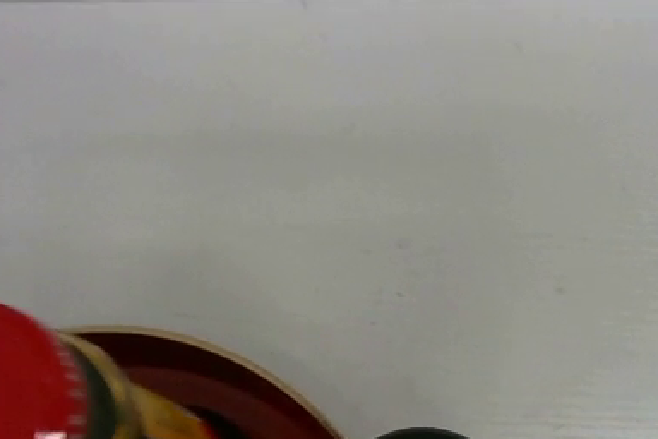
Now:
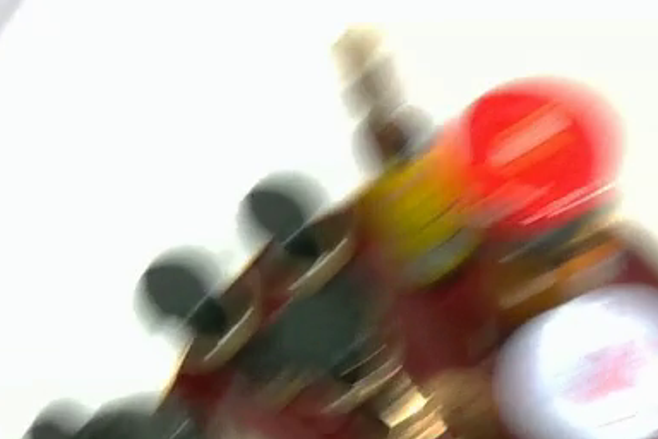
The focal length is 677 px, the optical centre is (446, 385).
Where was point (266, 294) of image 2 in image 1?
out of view
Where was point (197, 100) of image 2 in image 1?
out of view
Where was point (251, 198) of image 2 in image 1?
out of view
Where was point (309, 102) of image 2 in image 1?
out of view
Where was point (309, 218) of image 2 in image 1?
out of view
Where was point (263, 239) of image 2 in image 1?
out of view
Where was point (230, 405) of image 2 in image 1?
out of view
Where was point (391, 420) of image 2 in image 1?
out of view
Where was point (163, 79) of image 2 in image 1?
out of view
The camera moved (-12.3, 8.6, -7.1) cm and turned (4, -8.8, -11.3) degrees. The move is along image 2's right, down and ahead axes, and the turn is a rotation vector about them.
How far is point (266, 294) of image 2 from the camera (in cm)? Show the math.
Same point in image 1: out of view, so can't triangulate
Depth by eye ≈ 31.1 cm
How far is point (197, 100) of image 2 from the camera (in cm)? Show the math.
Same point in image 1: out of view, so can't triangulate
Depth by eye ≈ 48.5 cm
